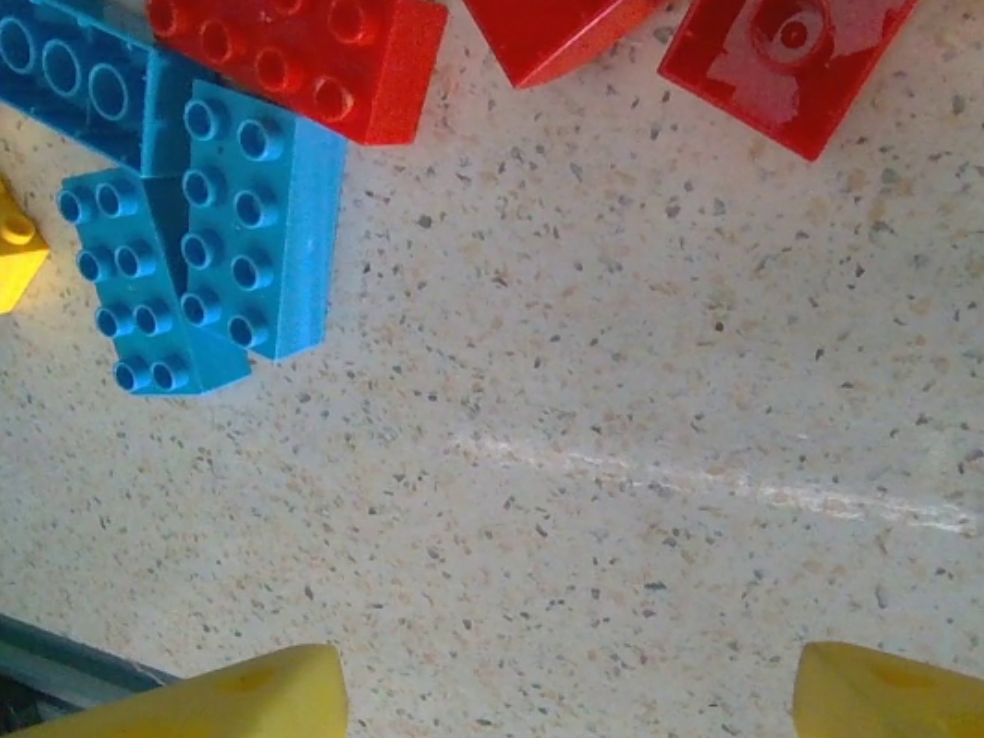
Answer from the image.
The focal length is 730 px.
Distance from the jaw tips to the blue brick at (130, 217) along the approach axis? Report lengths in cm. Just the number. 12.6
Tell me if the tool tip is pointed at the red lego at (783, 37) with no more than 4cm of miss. no
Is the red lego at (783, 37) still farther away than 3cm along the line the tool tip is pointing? yes
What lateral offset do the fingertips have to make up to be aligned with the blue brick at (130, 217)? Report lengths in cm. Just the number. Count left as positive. +11.6
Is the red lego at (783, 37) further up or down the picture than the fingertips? up
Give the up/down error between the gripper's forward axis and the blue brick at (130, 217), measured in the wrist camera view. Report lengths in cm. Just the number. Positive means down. -3.4
